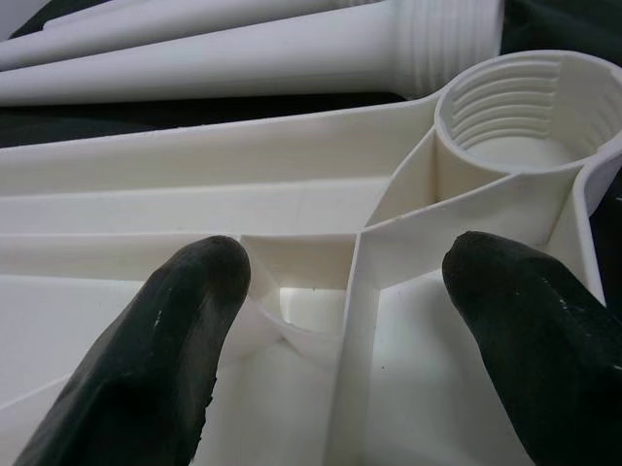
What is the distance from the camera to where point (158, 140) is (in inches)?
7.40

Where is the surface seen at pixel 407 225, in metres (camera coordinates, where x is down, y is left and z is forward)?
(-0.002, -0.026, 0.110)

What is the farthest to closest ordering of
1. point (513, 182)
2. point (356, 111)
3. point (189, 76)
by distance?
point (189, 76), point (356, 111), point (513, 182)

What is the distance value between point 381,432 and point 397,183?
7.2 cm

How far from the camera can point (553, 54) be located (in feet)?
0.368

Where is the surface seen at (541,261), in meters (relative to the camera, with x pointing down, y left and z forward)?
(0.005, -0.041, 0.071)

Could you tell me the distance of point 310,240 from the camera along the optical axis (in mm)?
120

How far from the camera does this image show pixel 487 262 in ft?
0.270

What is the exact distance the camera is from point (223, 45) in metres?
0.180

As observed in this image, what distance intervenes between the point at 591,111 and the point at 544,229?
1.50 inches

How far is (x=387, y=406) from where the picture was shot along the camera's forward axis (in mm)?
107

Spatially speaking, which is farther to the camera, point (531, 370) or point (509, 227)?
point (509, 227)

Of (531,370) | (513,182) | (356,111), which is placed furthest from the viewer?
(356,111)

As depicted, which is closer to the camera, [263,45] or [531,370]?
[531,370]

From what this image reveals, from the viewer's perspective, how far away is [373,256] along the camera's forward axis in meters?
0.116

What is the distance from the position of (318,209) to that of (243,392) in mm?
72

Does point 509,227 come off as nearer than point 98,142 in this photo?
Yes

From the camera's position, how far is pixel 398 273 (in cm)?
12.3

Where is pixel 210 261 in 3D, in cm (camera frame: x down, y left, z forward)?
(0.6, 2.2, 8.3)

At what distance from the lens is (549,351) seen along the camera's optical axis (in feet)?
0.209

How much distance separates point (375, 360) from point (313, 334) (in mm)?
21

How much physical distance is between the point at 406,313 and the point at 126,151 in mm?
165

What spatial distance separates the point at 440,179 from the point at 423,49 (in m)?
0.048
